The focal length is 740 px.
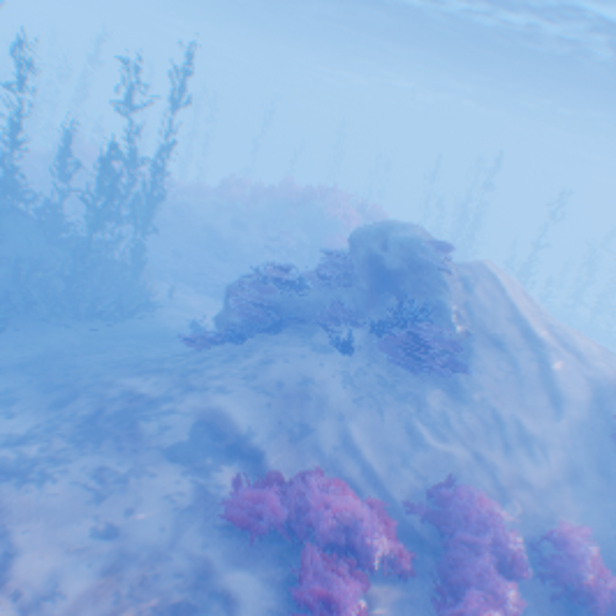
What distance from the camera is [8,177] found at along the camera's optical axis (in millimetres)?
18912

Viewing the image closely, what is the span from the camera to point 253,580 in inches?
369

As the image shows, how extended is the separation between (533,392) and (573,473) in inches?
68.1

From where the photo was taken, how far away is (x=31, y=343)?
55.8ft

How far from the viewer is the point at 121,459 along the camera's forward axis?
1157cm

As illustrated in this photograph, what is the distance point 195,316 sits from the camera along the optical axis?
73.2ft

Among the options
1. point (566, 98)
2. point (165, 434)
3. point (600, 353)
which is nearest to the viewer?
point (165, 434)

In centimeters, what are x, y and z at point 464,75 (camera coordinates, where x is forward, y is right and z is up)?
(4560, 959, 1390)

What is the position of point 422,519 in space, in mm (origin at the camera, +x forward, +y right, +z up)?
(11442, 1833, -3393)

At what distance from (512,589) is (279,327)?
272 inches

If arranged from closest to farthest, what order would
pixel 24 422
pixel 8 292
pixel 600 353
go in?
1. pixel 24 422
2. pixel 600 353
3. pixel 8 292

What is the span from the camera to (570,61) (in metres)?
33.1

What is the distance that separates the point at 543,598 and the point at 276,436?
4891 mm

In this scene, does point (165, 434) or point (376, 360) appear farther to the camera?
point (376, 360)

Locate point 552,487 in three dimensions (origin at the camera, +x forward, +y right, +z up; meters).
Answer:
(12.81, 4.37, -3.24)

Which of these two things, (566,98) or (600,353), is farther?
(566,98)

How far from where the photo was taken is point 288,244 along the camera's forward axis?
26558 mm

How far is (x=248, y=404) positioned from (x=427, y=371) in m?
3.27

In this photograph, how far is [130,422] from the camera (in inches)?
498

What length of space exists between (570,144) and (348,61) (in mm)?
21661

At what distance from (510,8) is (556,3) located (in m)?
2.66

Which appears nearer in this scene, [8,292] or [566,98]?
[8,292]

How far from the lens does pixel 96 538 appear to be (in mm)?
9901
